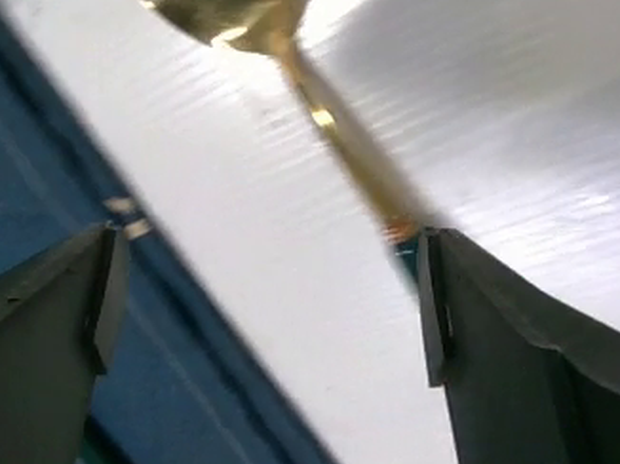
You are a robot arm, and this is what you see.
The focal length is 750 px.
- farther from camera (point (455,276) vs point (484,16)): point (484,16)
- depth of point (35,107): 22 cm
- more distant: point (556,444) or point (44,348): point (44,348)
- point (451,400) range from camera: 13 cm
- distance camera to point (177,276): 24 cm
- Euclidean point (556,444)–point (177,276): 17 cm
